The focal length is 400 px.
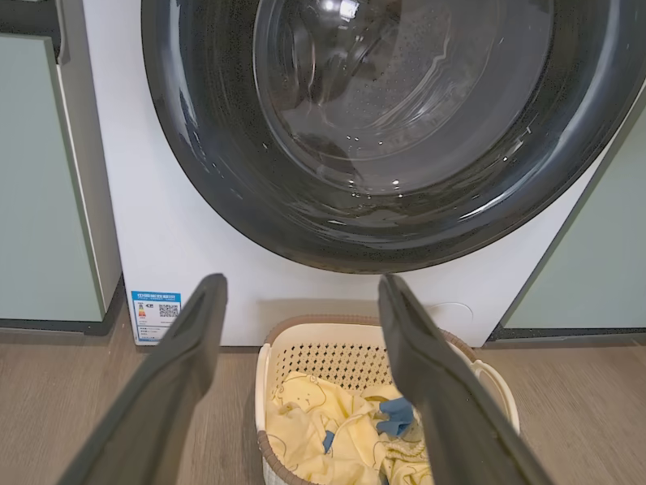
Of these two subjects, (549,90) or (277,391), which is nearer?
(549,90)

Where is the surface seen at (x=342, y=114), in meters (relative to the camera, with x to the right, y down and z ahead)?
(0.022, -0.141, 0.439)

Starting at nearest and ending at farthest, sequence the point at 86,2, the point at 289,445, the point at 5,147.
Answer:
the point at 86,2
the point at 5,147
the point at 289,445

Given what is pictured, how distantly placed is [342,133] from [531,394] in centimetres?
57.4

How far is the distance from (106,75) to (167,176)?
0.389ft

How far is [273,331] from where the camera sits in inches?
20.78

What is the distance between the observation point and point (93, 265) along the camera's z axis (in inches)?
20.09

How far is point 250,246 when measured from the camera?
518 mm

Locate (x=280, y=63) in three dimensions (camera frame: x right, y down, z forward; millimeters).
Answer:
(-43, -179, 393)

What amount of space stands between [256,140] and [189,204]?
0.384 feet

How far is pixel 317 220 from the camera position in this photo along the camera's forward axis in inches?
18.45

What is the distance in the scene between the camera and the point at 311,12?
1.210ft

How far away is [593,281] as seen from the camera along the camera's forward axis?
2.158ft

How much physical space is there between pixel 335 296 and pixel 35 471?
454mm

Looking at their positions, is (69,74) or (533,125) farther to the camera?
(533,125)

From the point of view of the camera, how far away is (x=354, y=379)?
2.060 ft

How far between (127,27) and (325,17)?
0.601ft

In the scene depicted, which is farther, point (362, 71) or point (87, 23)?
point (362, 71)

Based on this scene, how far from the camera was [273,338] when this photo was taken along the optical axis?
0.525 meters

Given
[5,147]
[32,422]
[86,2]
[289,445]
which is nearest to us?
[86,2]

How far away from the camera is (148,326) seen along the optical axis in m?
0.595

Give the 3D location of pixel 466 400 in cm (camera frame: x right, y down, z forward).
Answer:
(2.5, 2.8, 7.2)

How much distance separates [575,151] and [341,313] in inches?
14.81
